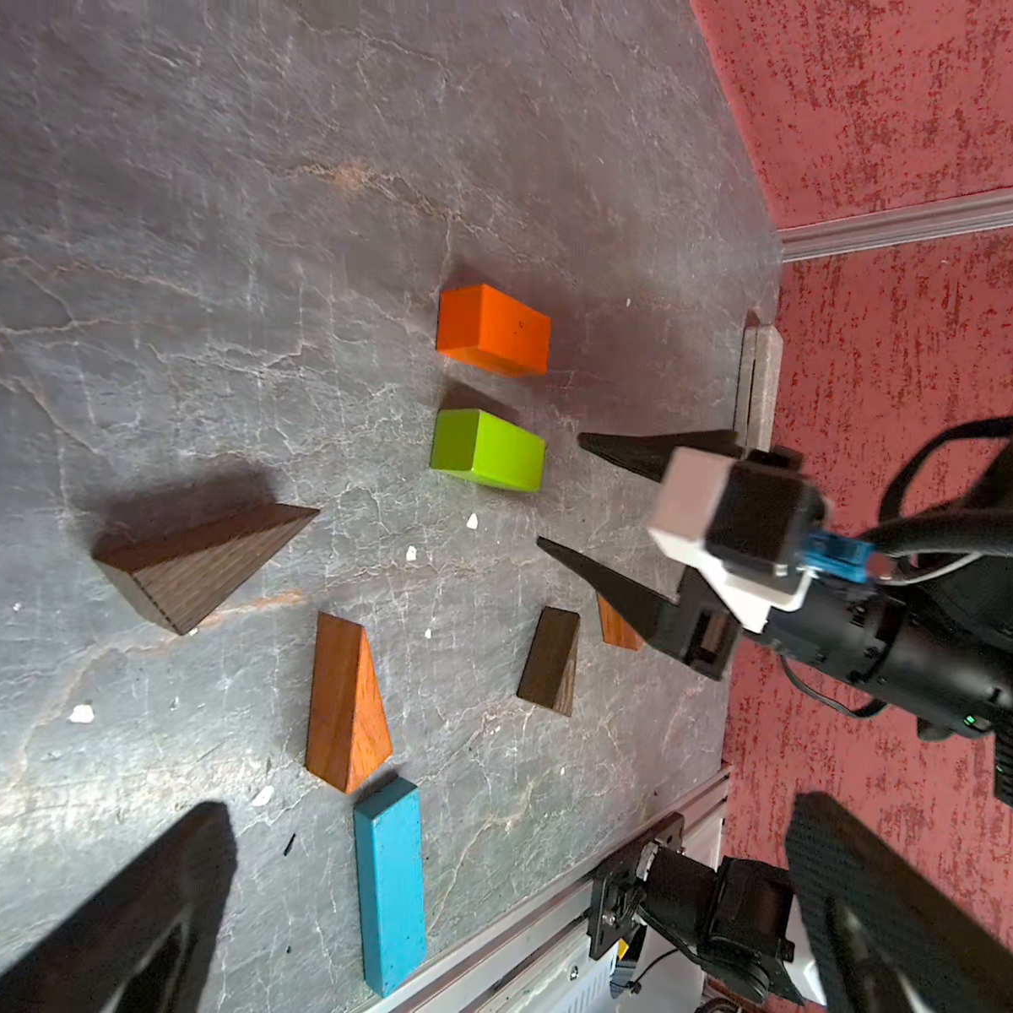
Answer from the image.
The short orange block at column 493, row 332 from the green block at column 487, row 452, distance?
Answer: 2.2 in.
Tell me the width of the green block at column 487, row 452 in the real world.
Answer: 1.3 in.
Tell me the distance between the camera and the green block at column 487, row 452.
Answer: 11.2 in.
